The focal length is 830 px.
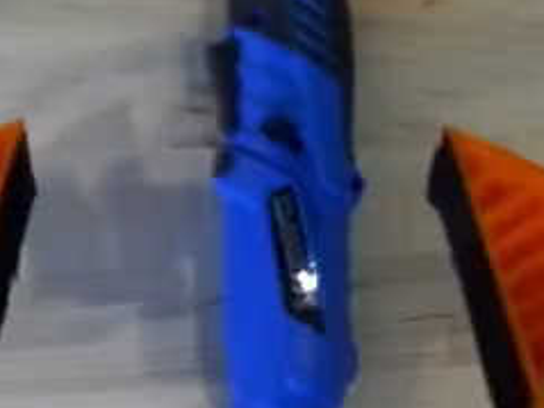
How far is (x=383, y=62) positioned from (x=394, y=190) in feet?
0.170

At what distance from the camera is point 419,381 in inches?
13.68

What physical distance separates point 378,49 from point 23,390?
0.192 m

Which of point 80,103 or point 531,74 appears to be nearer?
point 80,103

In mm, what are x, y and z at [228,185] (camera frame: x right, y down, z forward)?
(-15, -7, 292)

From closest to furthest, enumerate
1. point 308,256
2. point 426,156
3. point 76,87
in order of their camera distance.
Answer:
point 308,256 → point 76,87 → point 426,156

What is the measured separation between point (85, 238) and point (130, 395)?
2.47 inches

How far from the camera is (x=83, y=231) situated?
31.8cm

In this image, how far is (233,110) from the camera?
297 millimetres

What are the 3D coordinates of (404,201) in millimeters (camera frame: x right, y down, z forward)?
(53, -1, 342)

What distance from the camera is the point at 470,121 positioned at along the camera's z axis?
0.345m

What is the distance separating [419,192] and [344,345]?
0.078 m

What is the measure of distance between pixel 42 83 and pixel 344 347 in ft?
0.488

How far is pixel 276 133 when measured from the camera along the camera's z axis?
291mm

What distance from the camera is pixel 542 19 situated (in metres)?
0.349

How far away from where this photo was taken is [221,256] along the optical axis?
1.077ft

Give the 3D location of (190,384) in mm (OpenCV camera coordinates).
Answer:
(-32, 69, 329)

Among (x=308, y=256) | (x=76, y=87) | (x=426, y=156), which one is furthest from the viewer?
(x=426, y=156)

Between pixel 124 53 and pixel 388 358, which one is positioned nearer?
pixel 124 53

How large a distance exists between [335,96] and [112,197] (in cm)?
9.4

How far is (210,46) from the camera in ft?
1.058

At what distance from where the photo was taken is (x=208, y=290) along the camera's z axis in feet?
1.078

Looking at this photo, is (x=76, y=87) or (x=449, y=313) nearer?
(x=76, y=87)
